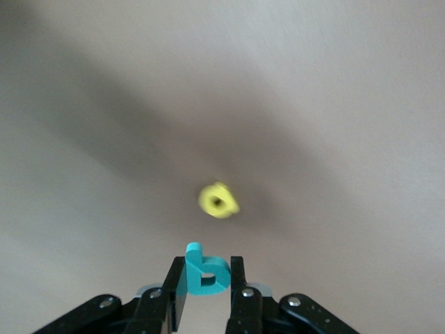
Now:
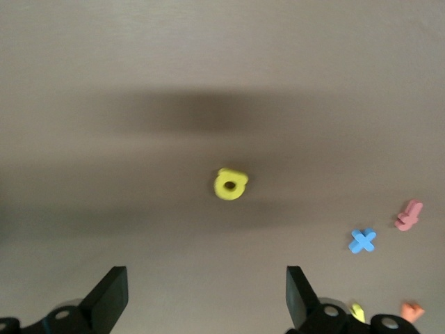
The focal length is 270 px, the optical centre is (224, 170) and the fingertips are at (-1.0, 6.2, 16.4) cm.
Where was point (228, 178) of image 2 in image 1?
[221, 195]
